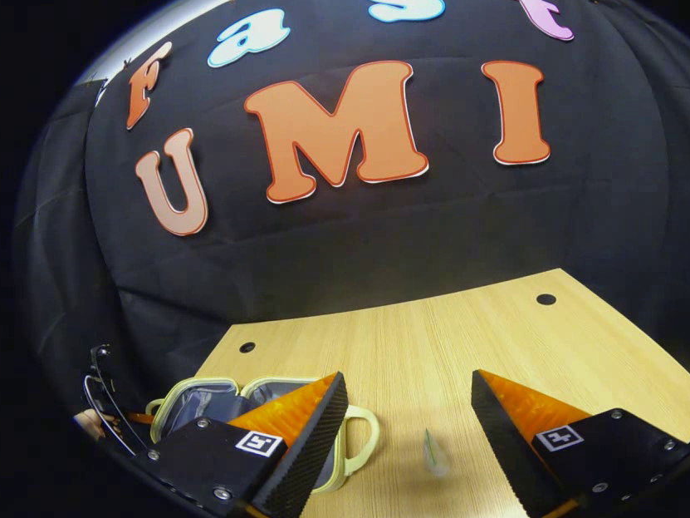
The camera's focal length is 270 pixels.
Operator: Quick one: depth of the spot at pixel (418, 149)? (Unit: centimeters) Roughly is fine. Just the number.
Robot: 49
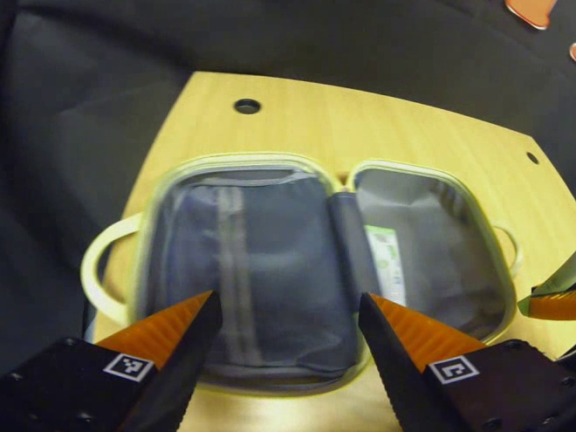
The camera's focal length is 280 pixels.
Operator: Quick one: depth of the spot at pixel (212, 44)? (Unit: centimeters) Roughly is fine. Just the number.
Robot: 47
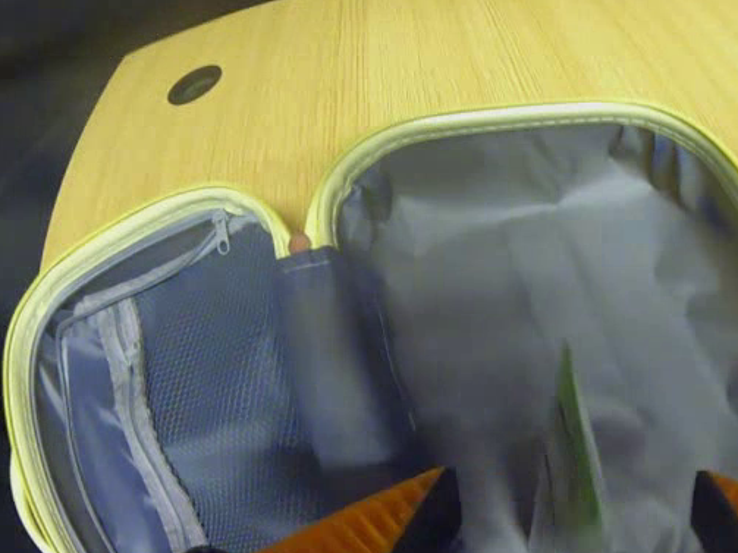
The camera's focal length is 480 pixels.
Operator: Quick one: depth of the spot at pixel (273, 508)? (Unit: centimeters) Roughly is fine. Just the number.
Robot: 20
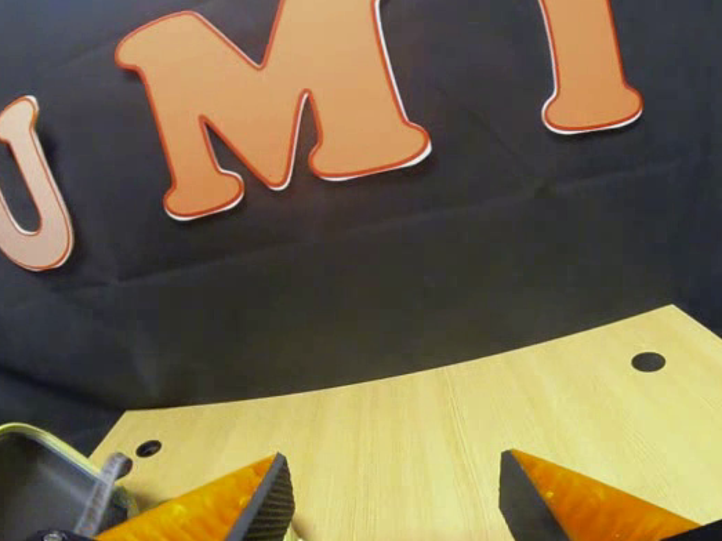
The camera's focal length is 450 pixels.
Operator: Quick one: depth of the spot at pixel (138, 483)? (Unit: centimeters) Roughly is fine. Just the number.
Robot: 54
